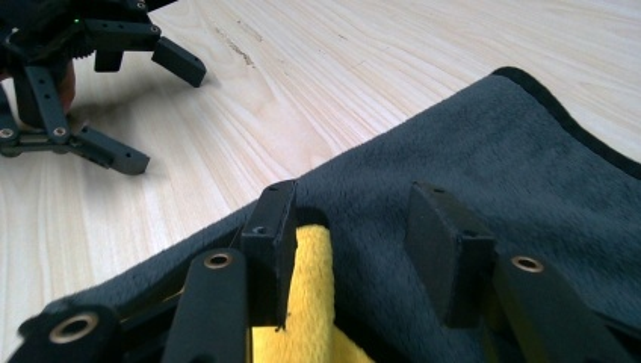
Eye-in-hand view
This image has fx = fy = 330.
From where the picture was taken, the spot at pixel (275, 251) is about 7.2 centimetres away.
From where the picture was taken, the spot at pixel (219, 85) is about 27.6 centimetres away.
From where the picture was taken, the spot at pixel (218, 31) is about 33.6 centimetres away.
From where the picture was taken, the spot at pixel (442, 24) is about 28.0 centimetres away.
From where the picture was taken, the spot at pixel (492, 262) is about 7.1 centimetres away.
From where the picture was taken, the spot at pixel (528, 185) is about 16.3 centimetres away.
